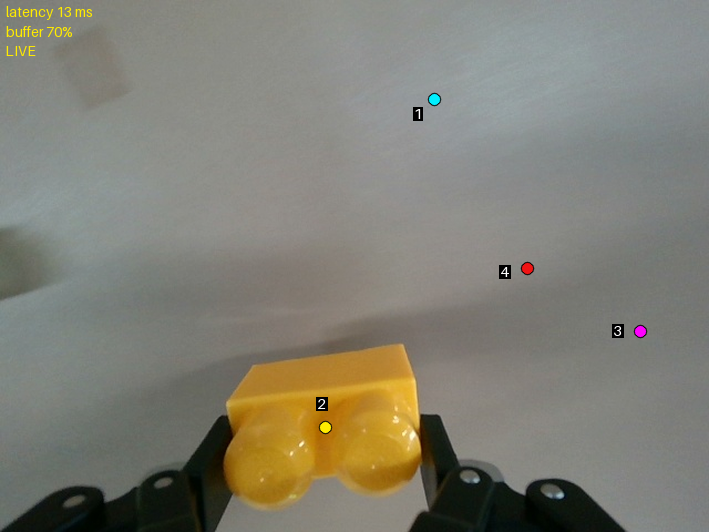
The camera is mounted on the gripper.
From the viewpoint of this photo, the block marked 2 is 0.138 metres away.
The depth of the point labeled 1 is 0.202 metres.
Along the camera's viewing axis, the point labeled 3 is 0.232 metres out.
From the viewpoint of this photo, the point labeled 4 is 0.221 metres away.
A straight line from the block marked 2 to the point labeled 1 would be 0.154 metres long.
